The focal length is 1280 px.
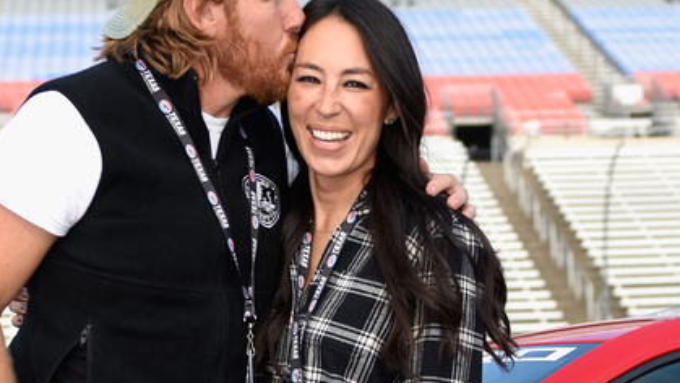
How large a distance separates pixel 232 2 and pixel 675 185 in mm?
20718

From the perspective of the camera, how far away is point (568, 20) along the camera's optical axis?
35.0 metres

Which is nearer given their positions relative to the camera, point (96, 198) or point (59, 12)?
point (96, 198)

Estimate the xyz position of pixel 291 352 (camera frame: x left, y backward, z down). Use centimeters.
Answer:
(9, -235, 30)

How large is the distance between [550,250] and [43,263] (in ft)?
60.5

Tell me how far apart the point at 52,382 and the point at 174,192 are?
39 cm

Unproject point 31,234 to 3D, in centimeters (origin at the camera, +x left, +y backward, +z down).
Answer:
(52, -220, 7)

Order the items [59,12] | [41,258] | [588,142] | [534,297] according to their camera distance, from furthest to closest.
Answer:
[59,12], [588,142], [534,297], [41,258]

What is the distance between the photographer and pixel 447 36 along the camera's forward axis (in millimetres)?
33047

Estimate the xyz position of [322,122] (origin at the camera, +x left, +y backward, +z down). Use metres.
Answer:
(0.03, -2.44, -0.13)

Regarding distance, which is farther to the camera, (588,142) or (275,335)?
(588,142)

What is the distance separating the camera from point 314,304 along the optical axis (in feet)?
7.76

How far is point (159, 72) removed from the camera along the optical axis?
2418mm

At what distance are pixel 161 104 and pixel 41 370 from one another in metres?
0.52

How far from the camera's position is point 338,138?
2437 mm

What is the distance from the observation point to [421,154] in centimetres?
257

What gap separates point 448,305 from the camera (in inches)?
88.8

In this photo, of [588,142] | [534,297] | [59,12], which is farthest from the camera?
[59,12]

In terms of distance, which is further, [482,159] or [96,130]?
[482,159]

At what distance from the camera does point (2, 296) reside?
2.21 m

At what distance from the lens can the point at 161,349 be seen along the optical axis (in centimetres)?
227

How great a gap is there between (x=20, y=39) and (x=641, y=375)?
3079 cm

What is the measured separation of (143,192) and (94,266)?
158 mm
